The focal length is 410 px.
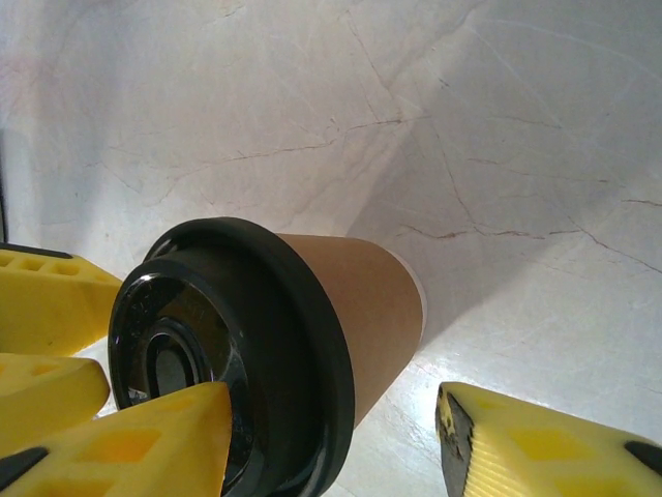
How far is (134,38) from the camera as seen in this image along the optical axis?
0.284m

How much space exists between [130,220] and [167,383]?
0.229 metres

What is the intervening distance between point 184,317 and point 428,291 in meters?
0.106

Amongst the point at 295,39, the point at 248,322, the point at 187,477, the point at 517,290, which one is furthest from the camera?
the point at 295,39

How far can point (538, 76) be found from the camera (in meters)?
0.143

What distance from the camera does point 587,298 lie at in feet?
0.462

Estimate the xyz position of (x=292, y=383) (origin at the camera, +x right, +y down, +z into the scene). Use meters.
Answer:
(-0.008, 0.030, 0.092)

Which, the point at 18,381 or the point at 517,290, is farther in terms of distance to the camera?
the point at 517,290

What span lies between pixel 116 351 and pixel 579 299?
15.5 cm

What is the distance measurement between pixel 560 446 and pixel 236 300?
69 millimetres

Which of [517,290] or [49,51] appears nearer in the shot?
[517,290]

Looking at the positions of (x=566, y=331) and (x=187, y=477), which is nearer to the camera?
(x=187, y=477)

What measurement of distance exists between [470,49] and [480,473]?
0.483ft

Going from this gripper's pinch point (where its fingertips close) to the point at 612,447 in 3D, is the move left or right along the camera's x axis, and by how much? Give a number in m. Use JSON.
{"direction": "right", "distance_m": 0.042}

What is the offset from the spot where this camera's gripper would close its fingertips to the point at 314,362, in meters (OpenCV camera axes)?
(-0.004, -0.009, 0.003)

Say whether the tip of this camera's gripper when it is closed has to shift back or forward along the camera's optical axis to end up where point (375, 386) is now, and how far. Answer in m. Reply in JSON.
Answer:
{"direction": "forward", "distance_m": 0.032}

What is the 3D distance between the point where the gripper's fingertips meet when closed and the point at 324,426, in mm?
7

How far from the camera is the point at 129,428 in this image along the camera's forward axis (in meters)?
0.070

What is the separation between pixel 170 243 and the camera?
0.120m

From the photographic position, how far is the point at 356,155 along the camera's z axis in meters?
0.189

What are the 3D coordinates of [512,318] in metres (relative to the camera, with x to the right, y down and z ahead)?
(0.072, 0.026, 0.156)

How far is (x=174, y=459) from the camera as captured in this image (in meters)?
0.063

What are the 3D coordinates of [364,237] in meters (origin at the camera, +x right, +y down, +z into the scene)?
(0.018, -0.006, 0.190)

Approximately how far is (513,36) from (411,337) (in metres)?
0.118

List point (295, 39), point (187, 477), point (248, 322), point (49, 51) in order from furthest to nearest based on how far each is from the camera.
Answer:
point (49, 51) > point (295, 39) > point (248, 322) > point (187, 477)

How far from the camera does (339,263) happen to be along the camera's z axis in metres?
0.127

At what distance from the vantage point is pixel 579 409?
14.5cm
